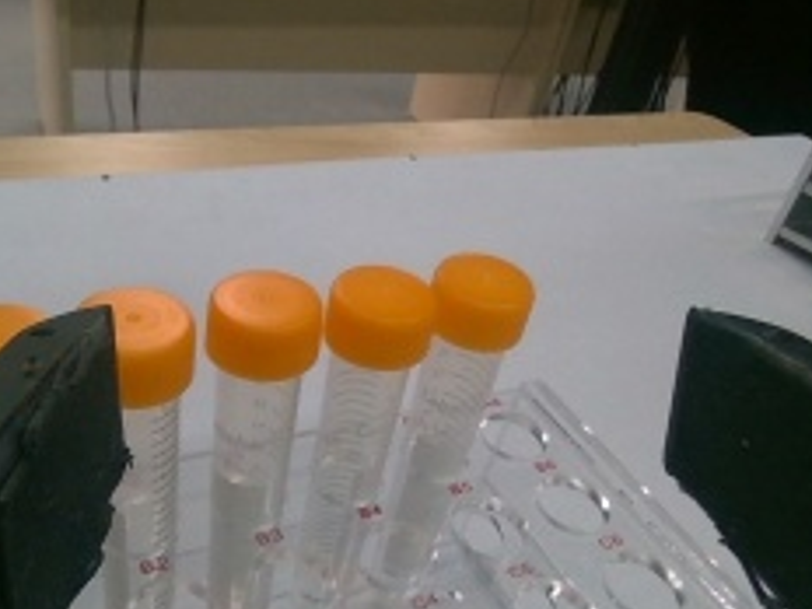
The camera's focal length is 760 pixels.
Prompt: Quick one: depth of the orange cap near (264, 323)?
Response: about 13 cm

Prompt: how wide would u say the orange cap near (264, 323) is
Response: about 2 cm

